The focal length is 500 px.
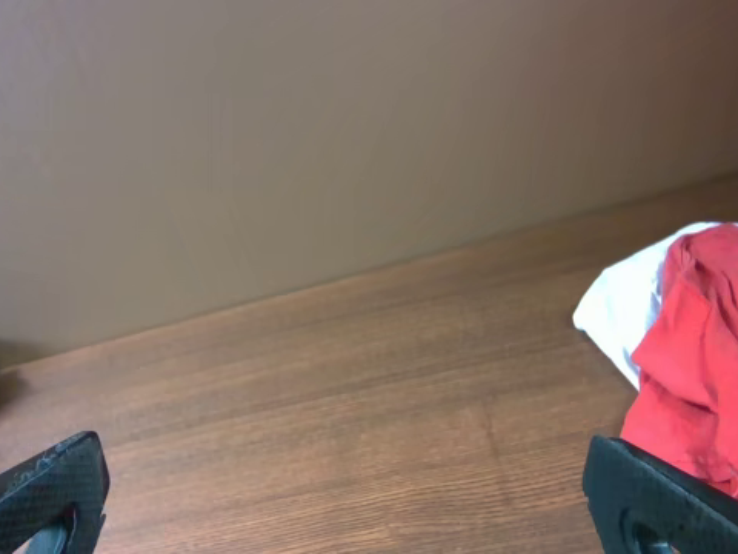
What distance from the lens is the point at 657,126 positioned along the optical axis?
23.02 inches

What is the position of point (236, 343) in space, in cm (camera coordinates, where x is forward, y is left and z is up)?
(55.7, 15.0, -7.5)

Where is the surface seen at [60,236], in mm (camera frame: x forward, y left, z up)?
(586, 371, 49)

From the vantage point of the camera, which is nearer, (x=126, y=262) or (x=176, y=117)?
(x=176, y=117)

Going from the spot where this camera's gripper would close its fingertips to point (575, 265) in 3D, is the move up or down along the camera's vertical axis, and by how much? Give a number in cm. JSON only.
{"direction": "up", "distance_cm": 4.7}

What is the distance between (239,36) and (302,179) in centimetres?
16.2

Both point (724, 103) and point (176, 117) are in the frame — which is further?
point (724, 103)

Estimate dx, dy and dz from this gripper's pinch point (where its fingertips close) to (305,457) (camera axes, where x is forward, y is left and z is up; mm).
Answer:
(277, 45, -101)

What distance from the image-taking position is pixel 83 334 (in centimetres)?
65.3

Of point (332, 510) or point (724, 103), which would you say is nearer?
point (332, 510)

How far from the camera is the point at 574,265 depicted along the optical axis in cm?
52.0

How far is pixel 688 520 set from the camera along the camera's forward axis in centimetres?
7.0

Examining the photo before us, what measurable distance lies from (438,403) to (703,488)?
1.065 feet

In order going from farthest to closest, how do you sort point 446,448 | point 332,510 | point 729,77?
point 729,77 → point 446,448 → point 332,510

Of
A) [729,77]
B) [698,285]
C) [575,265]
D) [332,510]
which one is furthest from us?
[729,77]

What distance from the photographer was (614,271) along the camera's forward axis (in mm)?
469

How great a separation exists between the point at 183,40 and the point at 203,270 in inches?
10.36

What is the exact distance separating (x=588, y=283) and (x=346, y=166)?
0.287 metres

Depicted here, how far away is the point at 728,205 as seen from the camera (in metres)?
0.549

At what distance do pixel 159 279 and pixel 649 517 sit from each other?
628 mm

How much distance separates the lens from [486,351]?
1.414 ft

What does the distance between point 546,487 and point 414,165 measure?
38.5 centimetres

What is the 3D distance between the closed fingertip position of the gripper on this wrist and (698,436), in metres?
0.278

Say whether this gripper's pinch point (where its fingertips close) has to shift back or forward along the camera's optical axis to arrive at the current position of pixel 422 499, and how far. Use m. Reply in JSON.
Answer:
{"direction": "forward", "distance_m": 0.219}

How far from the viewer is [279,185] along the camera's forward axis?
0.580 metres

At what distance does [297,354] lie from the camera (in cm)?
50.4

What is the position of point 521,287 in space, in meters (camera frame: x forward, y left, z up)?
(0.510, -0.155, -0.010)
